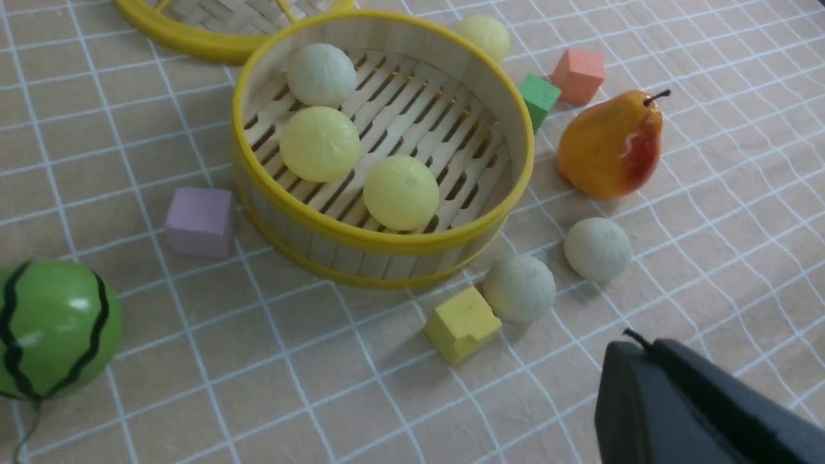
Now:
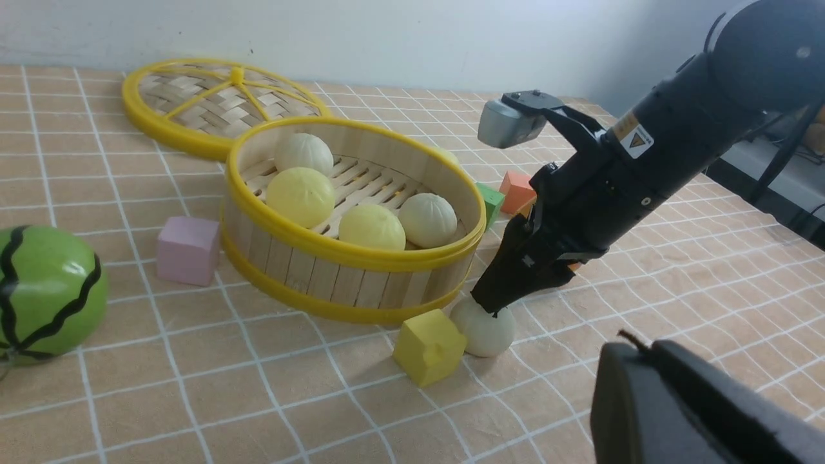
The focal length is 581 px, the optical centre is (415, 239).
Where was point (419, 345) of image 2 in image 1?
[450, 336]
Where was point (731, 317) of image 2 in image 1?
[799, 229]
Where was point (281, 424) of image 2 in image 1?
[312, 428]
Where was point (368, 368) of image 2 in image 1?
[398, 349]
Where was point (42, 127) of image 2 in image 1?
[19, 38]
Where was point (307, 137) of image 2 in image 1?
[323, 51]
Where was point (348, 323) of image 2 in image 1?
[377, 292]
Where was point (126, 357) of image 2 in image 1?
[153, 363]
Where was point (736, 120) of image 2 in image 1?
moved
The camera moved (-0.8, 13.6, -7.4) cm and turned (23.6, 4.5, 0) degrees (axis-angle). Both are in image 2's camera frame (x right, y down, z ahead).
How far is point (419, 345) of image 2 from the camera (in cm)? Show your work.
Same point in image 1: (450, 336)
Lens distortion: small
With the camera's turn undone = (450, 336) rotated by (-23.6, -4.5, 0) degrees = (406, 617)
Parallax in y = 617 − 345 = 272 px
Pixels from centre = 617 − 239 = 378 px
Depth = (focal length × move down − pixels from centre × move ahead) ÷ parallax = (581 × 13.6 − 378 × (-7.4)) ÷ 272 = (7901.6 − (-2797.2)) ÷ 272 = 10698.8 ÷ 272 = 39.3 cm
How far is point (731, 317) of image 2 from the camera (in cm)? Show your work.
Same point in image 1: (799, 229)
Lens distortion: small
With the camera's turn undone = (799, 229) rotated by (-23.6, -4.5, 0) degrees = (764, 475)
Parallax in y = 475 − 317 = 158 px
Pixels from centre = 475 − 239 = 236 px
Depth = (focal length × move down − pixels from centre × move ahead) ÷ parallax = (581 × 13.6 − 236 × (-7.4)) ÷ 158 = (7901.6 − (-1746.4)) ÷ 158 = 9648 ÷ 158 = 61.1 cm
